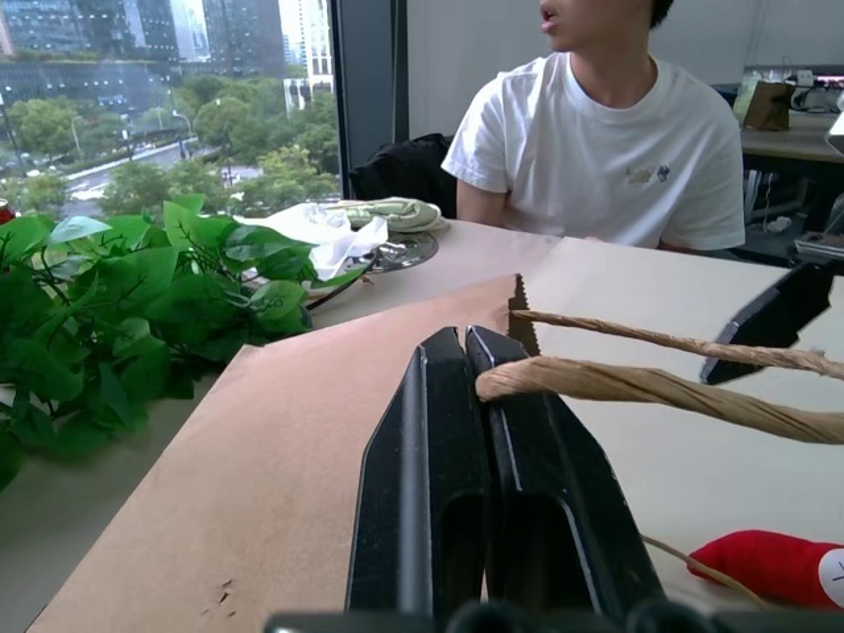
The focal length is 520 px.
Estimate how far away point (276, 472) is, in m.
0.170
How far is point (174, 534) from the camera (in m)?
0.165
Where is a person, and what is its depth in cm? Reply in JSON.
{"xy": [620, 132], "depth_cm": 84.1}
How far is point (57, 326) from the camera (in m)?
0.343
